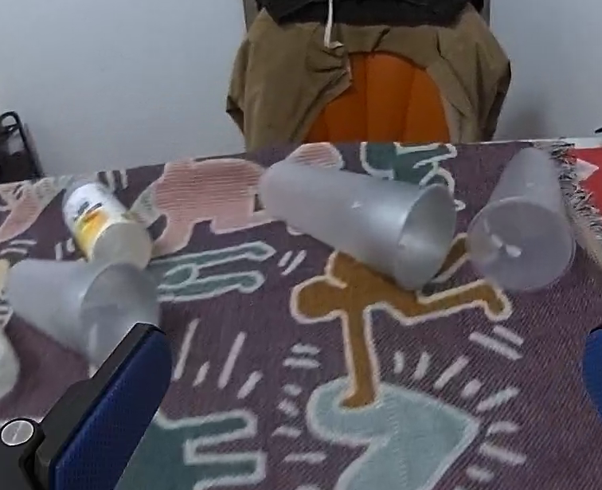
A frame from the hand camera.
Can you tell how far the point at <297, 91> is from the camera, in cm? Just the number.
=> 104.9
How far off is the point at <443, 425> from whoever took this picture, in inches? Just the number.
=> 11.8
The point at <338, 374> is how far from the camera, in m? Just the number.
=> 0.348
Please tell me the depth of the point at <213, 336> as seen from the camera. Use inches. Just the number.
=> 15.5
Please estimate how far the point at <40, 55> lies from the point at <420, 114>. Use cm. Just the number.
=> 150.2
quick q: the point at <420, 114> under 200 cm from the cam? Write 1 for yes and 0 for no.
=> 1
